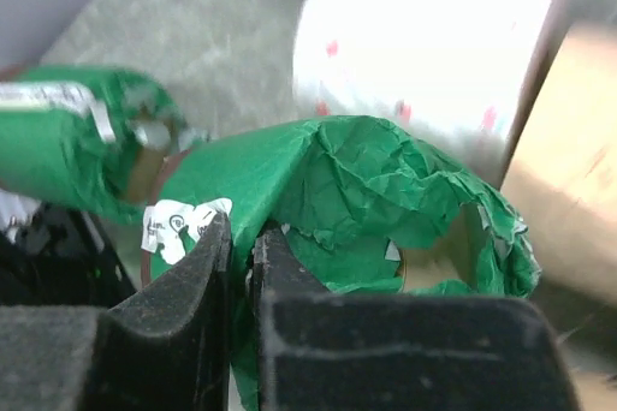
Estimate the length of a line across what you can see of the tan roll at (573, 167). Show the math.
Physical span ≈ 11.1 cm
Opposite edges: (573, 29), (573, 287)
Span in the image = 287 − 29 = 258 px
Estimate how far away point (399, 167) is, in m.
0.16
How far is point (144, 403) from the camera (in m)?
0.04
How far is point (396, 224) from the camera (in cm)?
16.1
